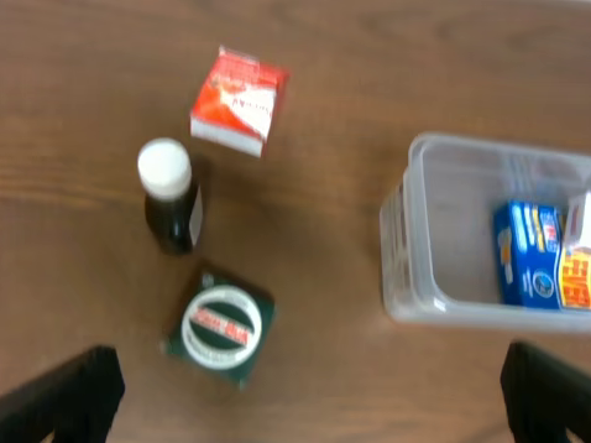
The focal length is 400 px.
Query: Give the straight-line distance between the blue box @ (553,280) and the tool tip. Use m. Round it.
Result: 0.33
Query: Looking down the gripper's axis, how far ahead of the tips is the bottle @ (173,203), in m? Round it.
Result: 0.16
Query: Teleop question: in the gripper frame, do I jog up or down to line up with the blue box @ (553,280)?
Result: down
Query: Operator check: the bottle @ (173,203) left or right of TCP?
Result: left
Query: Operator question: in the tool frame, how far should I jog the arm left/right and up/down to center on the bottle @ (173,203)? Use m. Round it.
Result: left 0.08; down 0.03
